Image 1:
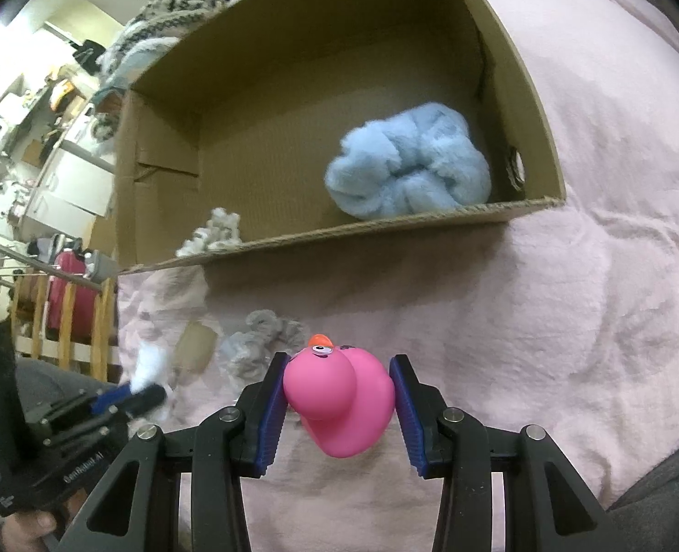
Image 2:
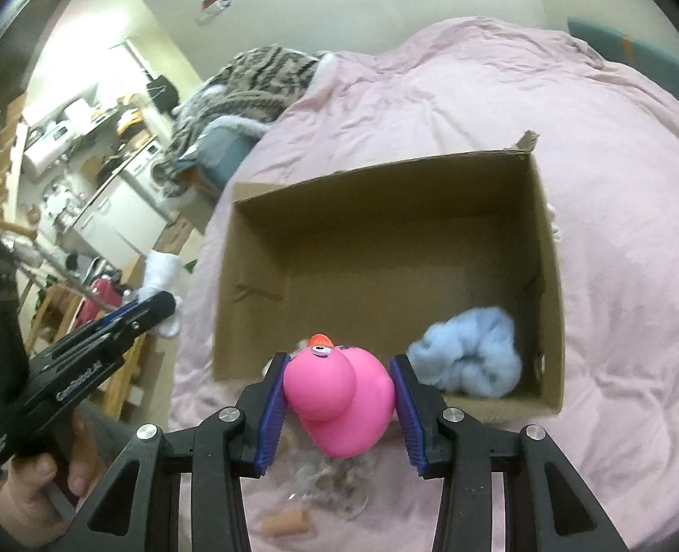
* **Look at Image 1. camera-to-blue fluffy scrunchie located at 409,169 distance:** 153 mm
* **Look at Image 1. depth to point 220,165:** 250 mm
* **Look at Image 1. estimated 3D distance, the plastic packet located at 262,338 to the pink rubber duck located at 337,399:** 101 mm
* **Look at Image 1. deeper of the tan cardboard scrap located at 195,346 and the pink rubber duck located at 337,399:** the tan cardboard scrap
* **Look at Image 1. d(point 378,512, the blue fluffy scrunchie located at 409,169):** 207 mm
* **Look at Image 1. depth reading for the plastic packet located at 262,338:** 174 mm
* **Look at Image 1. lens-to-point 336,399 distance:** 86 mm
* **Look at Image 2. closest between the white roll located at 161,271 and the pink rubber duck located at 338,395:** the pink rubber duck
